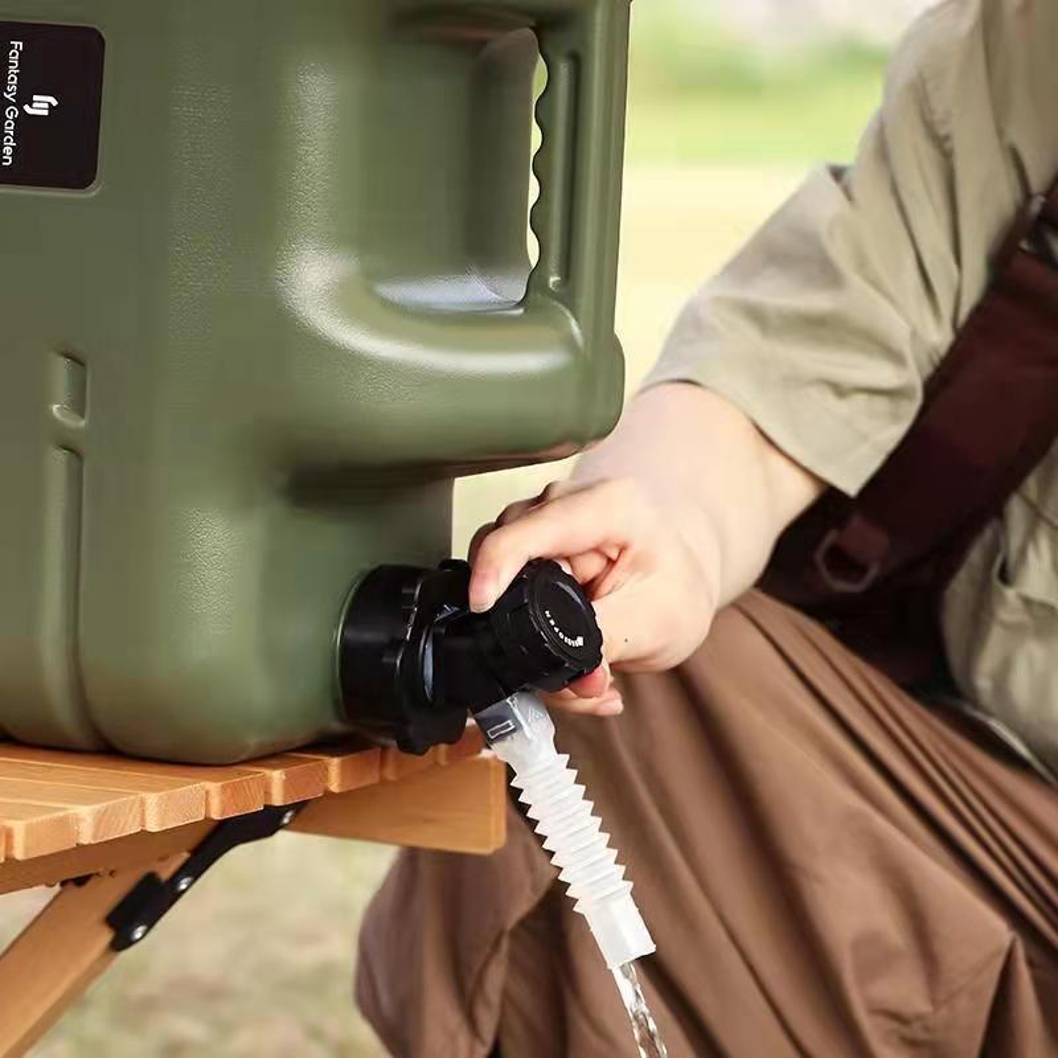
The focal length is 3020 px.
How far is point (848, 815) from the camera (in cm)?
140.6
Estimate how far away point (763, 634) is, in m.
1.463
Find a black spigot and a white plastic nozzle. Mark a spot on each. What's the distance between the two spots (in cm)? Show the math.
Black spigot: pixel (455, 647), depth ≈ 116.1 cm
White plastic nozzle: pixel (566, 825), depth ≈ 118.8 cm
Difference in the image plane ≈ 8.3 cm
Depth difference = 118.8 - 116.1 = 2.7 cm
Straight-line distance = sqrt(difference in the image plane^2 + depth difference^2) = sqrt(8.3^2 + 2.7^2) = 8.7 cm
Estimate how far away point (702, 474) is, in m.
1.404
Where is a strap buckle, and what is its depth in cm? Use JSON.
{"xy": [844, 566], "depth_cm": 151.5}
